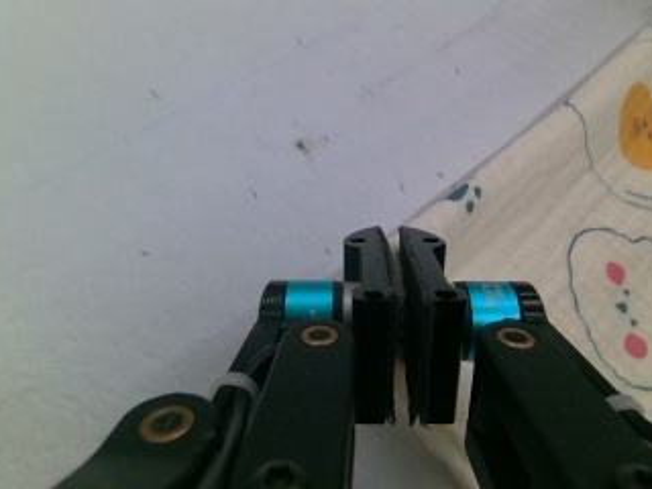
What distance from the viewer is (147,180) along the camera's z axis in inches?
5.79

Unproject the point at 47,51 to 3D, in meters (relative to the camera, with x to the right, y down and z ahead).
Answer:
(-0.104, -0.072, 0.169)

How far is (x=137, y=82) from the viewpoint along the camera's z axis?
0.549 feet

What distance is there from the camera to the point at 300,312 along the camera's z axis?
0.083m

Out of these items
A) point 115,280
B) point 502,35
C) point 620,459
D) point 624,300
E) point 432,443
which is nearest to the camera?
point 620,459

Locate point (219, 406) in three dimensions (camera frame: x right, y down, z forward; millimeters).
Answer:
(-15, 22, 62)

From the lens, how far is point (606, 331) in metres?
0.140

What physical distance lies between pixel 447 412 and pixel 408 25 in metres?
0.186

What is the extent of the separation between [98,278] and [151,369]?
1.26 inches

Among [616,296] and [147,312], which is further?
[616,296]

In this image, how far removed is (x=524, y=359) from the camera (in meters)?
0.063

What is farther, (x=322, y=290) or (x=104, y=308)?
(x=104, y=308)

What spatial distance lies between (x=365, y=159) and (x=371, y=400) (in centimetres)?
10.2

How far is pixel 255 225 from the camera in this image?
0.144 metres

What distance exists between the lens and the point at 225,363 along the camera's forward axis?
0.400 feet

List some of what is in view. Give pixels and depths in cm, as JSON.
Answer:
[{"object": "cloth", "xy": [628, 204], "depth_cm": 17.2}]

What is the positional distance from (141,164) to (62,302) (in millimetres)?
51

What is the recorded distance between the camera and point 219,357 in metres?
0.122
